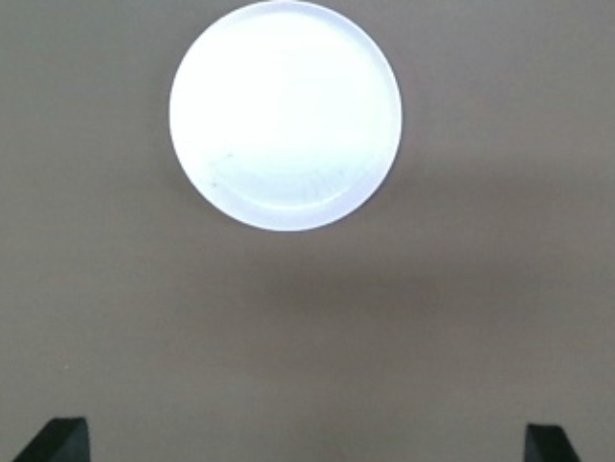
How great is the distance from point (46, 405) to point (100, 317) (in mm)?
100

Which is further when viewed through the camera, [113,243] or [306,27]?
[113,243]

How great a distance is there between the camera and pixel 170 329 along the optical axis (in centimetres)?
66.1

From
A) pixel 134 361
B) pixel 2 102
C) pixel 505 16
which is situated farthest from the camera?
pixel 134 361

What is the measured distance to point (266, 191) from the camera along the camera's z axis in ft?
2.022

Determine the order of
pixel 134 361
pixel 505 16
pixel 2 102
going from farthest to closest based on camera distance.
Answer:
pixel 134 361, pixel 2 102, pixel 505 16

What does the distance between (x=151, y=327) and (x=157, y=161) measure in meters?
0.147

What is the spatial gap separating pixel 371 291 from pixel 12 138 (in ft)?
1.067

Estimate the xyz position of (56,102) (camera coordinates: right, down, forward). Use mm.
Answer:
(-204, -106, 612)

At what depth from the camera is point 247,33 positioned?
1.893ft

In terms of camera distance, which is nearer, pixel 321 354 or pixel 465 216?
pixel 465 216

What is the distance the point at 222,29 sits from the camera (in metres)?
0.575

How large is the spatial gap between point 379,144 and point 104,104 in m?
0.227

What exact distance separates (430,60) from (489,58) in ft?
0.157

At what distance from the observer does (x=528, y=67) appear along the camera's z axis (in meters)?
0.579

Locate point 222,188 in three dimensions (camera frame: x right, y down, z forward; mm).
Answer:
(-69, -36, 615)

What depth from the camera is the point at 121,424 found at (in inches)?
27.14

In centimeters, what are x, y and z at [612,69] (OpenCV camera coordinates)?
(24.7, -13.1, 57.5)

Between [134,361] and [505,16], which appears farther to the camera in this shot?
[134,361]

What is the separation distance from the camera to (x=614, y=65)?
0.574m

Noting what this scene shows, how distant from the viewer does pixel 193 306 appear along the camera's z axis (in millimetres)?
654

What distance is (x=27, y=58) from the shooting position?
604mm

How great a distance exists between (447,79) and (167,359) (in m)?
0.343
